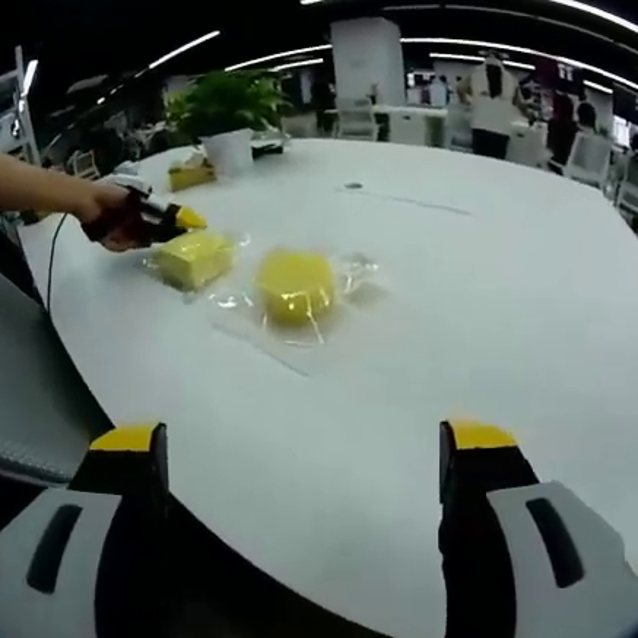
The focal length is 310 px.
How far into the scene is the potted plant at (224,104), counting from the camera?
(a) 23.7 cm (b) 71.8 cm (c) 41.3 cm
(b) 71.8 cm
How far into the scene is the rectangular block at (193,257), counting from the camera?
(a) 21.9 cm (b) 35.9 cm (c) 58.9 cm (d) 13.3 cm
(b) 35.9 cm
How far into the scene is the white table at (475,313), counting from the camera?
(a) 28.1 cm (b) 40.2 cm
(a) 28.1 cm
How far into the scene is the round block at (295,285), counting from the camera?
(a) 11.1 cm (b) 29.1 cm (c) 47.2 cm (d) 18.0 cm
(b) 29.1 cm
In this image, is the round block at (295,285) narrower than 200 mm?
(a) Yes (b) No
(a) Yes
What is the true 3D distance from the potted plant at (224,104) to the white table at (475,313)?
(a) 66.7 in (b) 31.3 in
(b) 31.3 in
